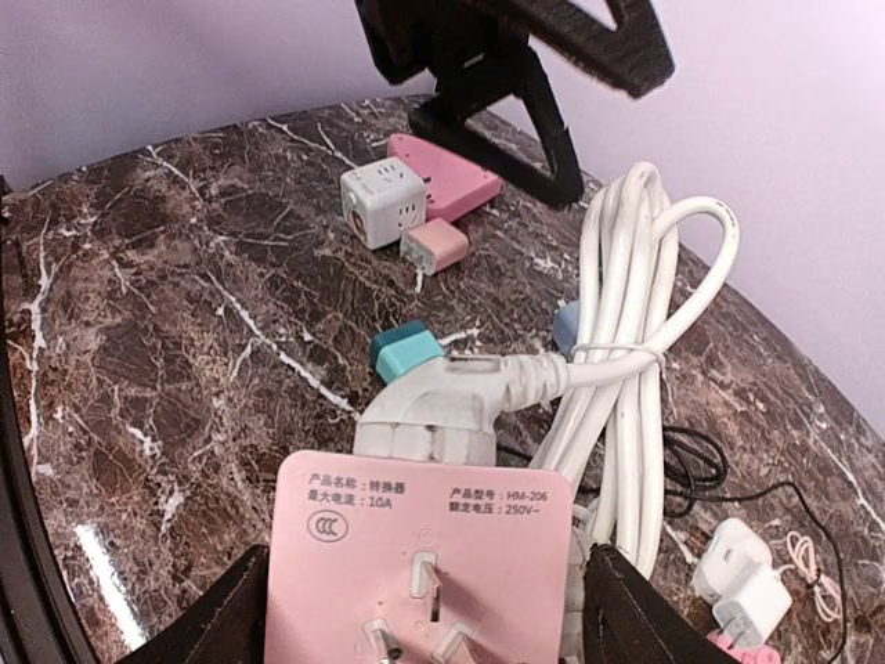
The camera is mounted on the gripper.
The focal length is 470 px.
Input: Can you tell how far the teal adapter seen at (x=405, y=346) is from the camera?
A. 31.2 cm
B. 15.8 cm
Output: A
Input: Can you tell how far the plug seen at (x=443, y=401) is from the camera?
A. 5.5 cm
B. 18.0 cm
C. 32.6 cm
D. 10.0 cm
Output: D
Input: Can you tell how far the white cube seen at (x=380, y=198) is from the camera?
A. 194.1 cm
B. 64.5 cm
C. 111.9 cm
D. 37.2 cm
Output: D
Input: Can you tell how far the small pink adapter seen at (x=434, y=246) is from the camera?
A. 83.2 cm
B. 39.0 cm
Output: B
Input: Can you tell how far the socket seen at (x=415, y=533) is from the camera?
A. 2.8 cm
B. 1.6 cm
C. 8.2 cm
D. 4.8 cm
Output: C
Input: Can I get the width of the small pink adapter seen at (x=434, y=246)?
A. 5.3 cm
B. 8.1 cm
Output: A
